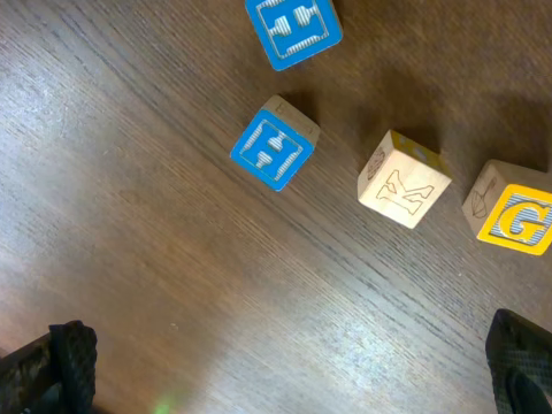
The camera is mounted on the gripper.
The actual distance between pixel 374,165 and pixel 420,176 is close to 2 cm.
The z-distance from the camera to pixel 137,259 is 26 cm.
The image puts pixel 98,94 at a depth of 21 cm.
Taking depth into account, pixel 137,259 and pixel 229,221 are 8 cm apart.
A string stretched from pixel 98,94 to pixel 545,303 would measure 28 cm.
